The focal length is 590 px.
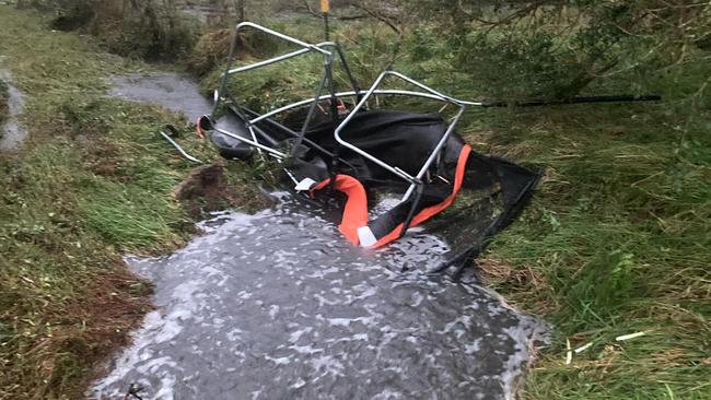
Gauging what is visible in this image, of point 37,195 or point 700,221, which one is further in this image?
point 37,195

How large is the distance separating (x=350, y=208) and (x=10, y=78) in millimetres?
6632

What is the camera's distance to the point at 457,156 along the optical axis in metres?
5.23

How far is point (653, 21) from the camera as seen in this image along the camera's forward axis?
13.6 ft

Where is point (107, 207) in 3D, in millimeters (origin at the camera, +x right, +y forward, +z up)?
(-2035, 4852, -58)

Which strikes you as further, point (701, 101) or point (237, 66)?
point (237, 66)

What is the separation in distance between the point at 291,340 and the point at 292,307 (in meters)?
0.36

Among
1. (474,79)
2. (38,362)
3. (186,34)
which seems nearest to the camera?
(38,362)

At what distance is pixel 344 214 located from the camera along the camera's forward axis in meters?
5.46

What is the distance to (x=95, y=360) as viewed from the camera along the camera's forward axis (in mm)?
3451

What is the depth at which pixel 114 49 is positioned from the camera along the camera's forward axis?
40.7 ft

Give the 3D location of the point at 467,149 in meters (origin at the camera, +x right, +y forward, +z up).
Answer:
(0.96, 5.08, 0.44)

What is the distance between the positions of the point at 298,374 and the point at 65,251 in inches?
71.9

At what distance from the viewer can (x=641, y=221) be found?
4.16 m

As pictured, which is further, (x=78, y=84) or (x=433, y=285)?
(x=78, y=84)

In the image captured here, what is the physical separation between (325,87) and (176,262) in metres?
3.84

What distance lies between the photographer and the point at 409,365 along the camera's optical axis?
11.8 ft

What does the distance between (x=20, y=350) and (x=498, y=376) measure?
2.67m

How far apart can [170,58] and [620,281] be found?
10716mm

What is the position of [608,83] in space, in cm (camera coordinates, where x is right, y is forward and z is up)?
(272, 635, 125)

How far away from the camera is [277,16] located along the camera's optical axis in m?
12.9

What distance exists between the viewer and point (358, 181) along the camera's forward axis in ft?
18.3

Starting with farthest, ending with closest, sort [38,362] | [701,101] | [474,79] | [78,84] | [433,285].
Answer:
[78,84]
[474,79]
[433,285]
[701,101]
[38,362]
